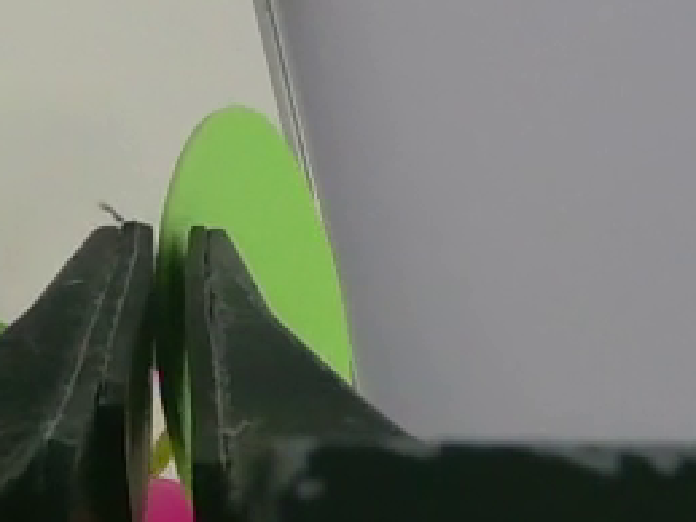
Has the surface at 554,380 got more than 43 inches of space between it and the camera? Nope
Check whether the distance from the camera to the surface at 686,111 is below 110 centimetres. Yep
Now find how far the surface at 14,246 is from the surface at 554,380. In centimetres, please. The distance is about 39.5 centimetres.
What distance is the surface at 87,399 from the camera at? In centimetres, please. It's 8.5 centimetres away.
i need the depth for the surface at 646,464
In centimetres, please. 3.6 centimetres, roughly.
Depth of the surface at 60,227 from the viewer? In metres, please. Its depth is about 0.577 metres.
